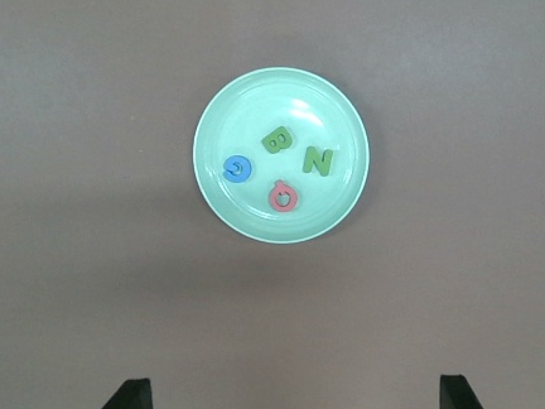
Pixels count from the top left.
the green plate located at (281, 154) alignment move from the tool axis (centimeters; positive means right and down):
-3.9, -7.4
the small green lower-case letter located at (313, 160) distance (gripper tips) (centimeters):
42.2
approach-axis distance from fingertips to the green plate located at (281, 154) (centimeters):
41.9
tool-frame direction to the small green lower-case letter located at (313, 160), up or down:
up
